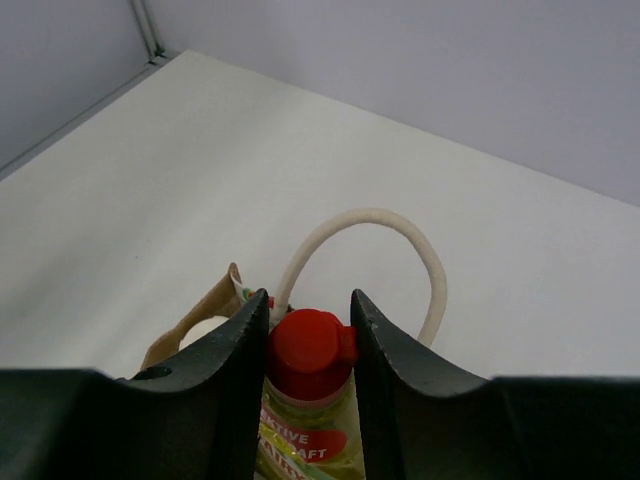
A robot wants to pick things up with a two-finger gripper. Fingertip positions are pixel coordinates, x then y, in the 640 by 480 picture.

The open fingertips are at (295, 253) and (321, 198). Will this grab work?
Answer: No

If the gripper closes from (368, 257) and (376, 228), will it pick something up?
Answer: Yes

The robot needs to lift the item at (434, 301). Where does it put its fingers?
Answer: [[383, 262], [387, 230]]

